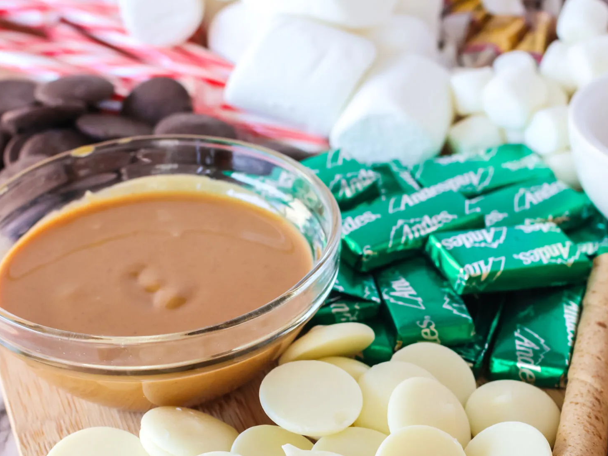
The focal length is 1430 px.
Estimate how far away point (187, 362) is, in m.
0.297
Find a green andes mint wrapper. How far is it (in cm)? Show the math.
Pixel: (508, 258)
Edge pixels: (430, 256), (589, 258)
Span in the image = √((589 - 430)² + (258 - 256)²) = 159 px
Real span ≈ 3.8 cm
Distance from the camera = focal length · real span / span in the image = 1430 · 3.8 / 159 = 34.2 cm
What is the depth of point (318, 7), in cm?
40.6
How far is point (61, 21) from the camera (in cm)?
45.6
